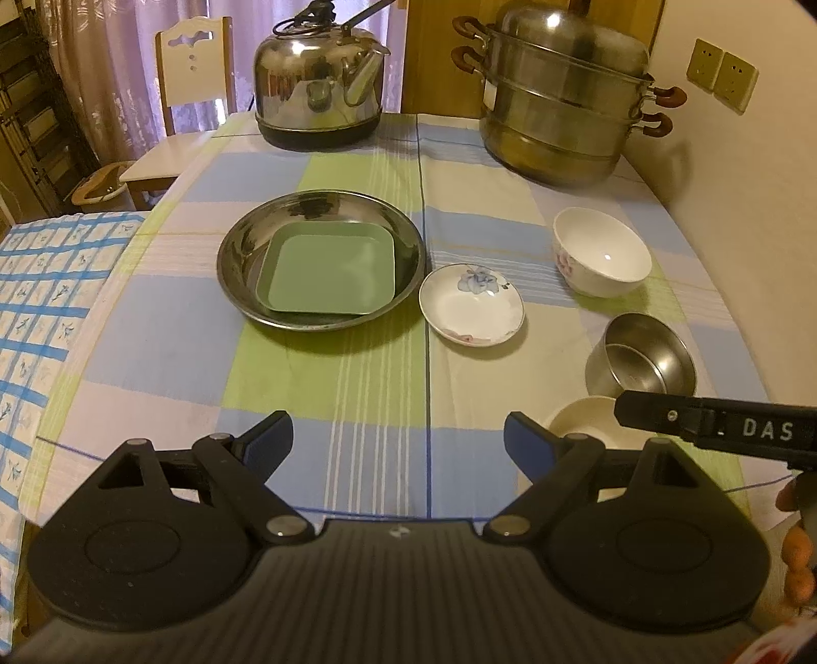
Question: Tell me how far into the scene the cream plate at (472, 305) sits, measured from the camera. Measure in meters.
Answer: 0.386 m

Question: How wide does the cream plate at (472, 305) measure (meters)?
Answer: 0.105 m

Question: Tell me how wide the green square plate at (319, 266) is. Measure in meters.
Answer: 0.143 m

Question: how far the cream plate at (472, 305) from the steel steamer pot at (568, 84)
Measure in meters.
Answer: 0.347 m

Question: From this vantage point, how far off is the steel kettle at (319, 70) (meters)?
Answer: 0.472 m

